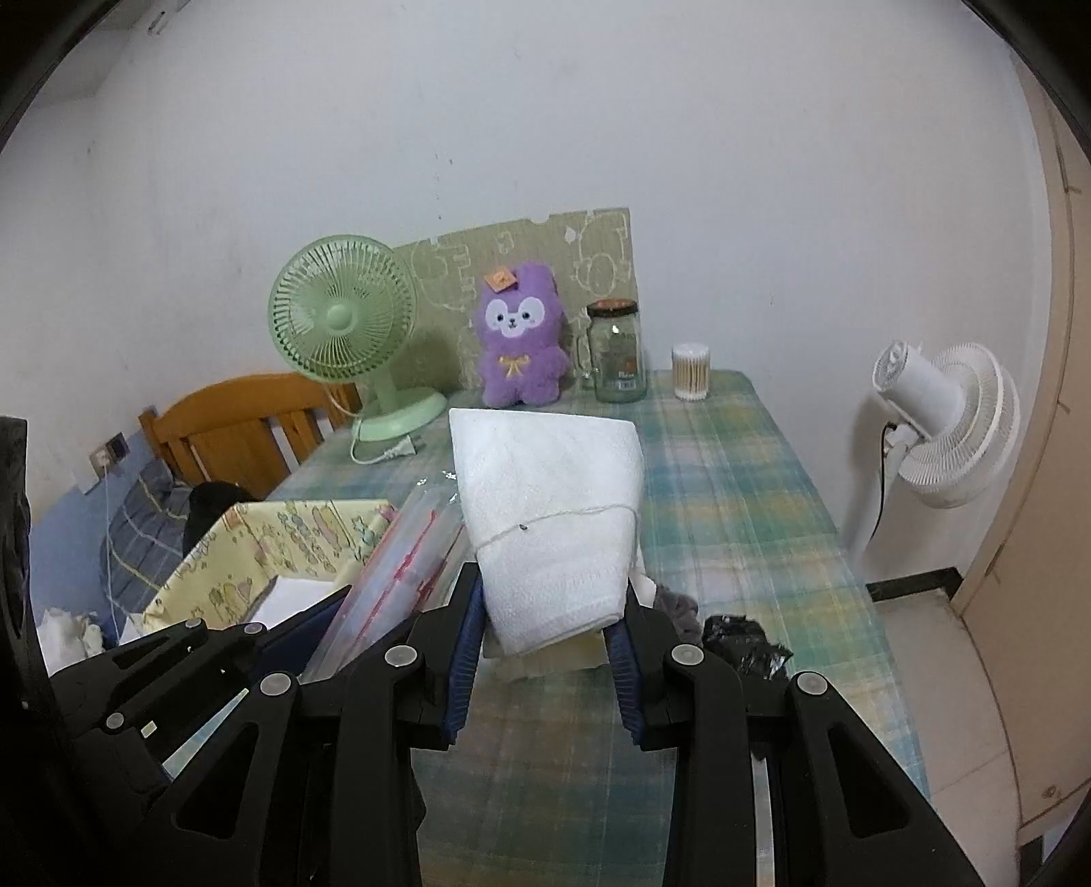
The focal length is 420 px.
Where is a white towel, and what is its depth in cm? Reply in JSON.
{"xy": [551, 488], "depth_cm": 11.6}
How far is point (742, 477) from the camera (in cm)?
40.7
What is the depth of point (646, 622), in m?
0.089
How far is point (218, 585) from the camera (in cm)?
29.0
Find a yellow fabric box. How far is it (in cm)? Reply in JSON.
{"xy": [259, 543], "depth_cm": 34.5}
